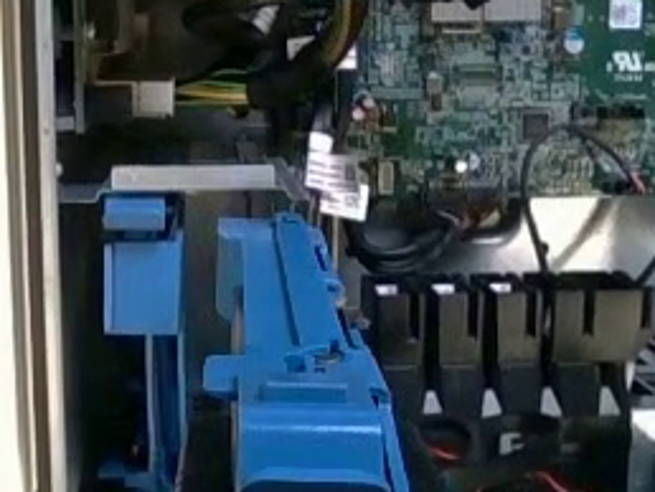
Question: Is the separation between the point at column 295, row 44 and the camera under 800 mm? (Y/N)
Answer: Y

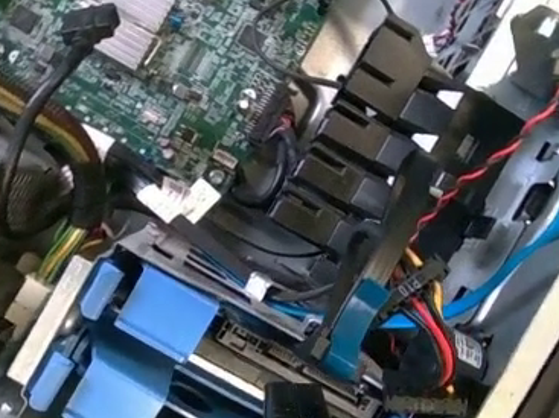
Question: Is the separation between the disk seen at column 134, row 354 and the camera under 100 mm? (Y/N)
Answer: N

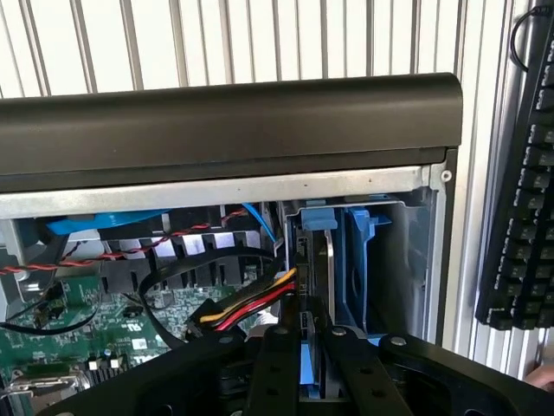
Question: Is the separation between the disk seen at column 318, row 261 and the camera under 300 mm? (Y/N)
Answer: Y

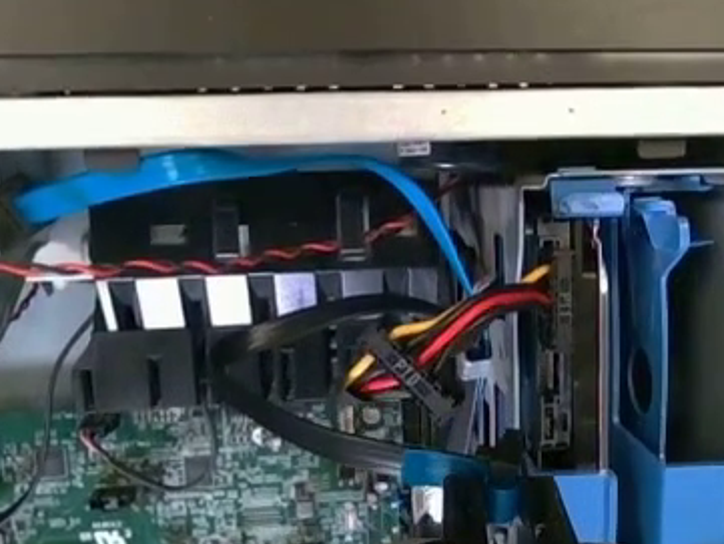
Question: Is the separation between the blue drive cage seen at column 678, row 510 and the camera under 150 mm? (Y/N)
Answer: N

